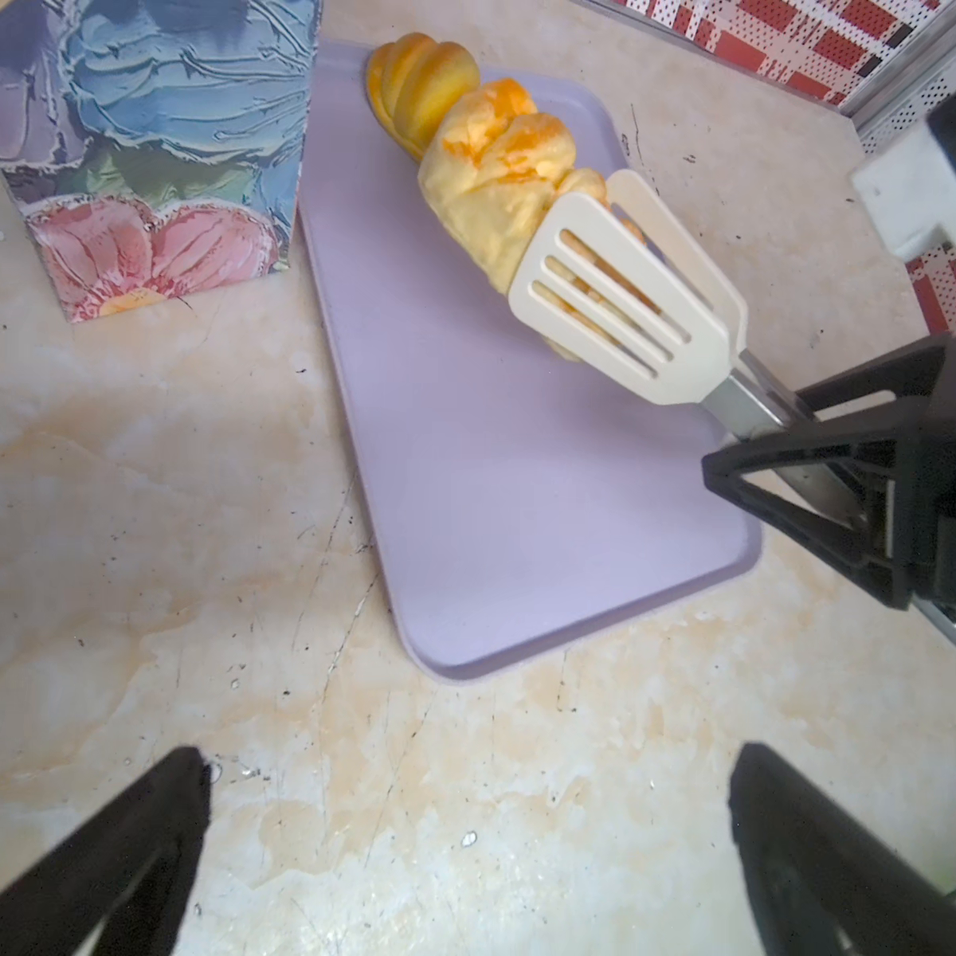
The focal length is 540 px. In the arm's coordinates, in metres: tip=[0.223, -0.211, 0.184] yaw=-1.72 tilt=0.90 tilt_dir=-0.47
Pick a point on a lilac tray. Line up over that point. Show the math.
Lilac tray: at (550, 523)
Where the gripper would land: (320, 730)
Gap right in the picture ~ 0.124 m
Gap up in the picture ~ 0.103 m
Picture right, in the arm's axes = (cos(yaw), sin(yaw)) = (cos(-1.72), sin(-1.72)) = (-0.149, -0.989)
Picture up, in the arm's axes = (-sin(yaw), cos(yaw)) = (0.989, -0.149)
Move = gap right * picture right + gap up * picture up = 0.124 * (-0.149, -0.989) + 0.103 * (0.989, -0.149) = (0.083, -0.138) m
Target = tip + move = (0.223, -0.211) + (0.083, -0.138) = (0.306, -0.349) m
Length of the move = sqrt(0.083**2 + (-0.138)**2) = 0.161 m
Already lined up (within 0.02 m)? 0.161 >= 0.02, so no
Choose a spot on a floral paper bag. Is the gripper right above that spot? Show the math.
Floral paper bag: at (135, 107)
Where the gripper would land: (320, 730)
Gap right in the picture ~ -0.093 m
Gap up in the picture ~ 0.188 m
Picture right, in the arm's axes = (cos(yaw), sin(yaw)) = (cos(-1.72), sin(-1.72)) = (-0.149, -0.989)
Picture up, in the arm's axes = (-sin(yaw), cos(yaw)) = (0.989, -0.149)
Move = gap right * picture right + gap up * picture up = -0.093 * (-0.149, -0.989) + 0.188 * (0.989, -0.149) = (0.200, 0.064) m
Target = tip + move = (0.223, -0.211) + (0.200, 0.064) = (0.423, -0.147) m
Length of the move = sqrt(0.200**2 + 0.064**2) = 0.210 m
Lined up (within 0.02 m)? 0.210 >= 0.02, so no
